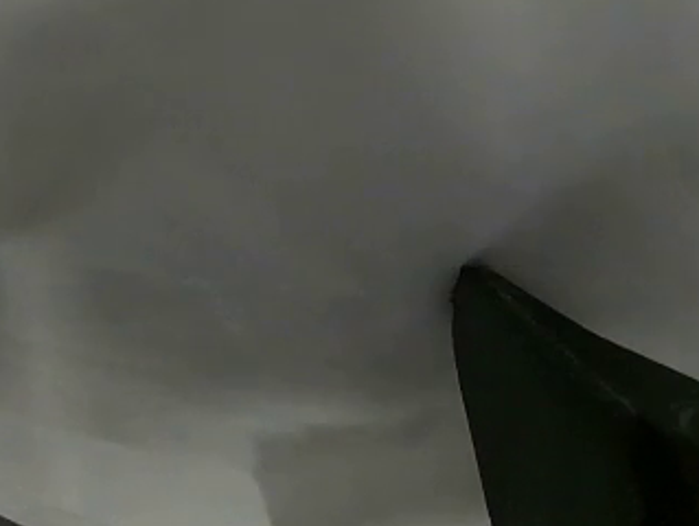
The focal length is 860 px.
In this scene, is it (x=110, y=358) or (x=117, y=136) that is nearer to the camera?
(x=117, y=136)

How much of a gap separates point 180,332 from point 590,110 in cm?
8.8

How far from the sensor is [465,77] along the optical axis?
125mm

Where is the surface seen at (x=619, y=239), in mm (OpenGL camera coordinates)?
(43, 4, -144)

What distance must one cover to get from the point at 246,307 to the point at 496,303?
53 millimetres

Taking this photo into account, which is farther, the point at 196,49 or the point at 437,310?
the point at 437,310

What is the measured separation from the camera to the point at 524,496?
11.9 centimetres

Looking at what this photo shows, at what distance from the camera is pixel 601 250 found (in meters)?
0.146

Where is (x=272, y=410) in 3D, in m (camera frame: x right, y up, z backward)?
(-0.017, -0.031, -0.185)

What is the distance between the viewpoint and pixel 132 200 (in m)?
0.147

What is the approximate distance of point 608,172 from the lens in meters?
0.135

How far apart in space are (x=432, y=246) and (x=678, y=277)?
4.0cm

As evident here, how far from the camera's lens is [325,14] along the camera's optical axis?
0.119m

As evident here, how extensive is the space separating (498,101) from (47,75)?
2.73 inches

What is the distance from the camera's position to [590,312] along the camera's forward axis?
15.6 centimetres

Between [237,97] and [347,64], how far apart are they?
0.71 inches

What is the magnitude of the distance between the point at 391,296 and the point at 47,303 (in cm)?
6.9

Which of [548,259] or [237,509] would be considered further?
[237,509]

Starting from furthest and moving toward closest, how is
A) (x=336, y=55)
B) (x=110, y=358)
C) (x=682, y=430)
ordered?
(x=110, y=358) → (x=336, y=55) → (x=682, y=430)

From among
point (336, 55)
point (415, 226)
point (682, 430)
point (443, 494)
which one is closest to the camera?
point (682, 430)

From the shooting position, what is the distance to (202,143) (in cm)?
13.7

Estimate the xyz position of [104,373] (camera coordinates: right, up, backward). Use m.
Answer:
(-0.053, -0.024, -0.183)

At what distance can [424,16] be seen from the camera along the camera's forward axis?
0.388 feet
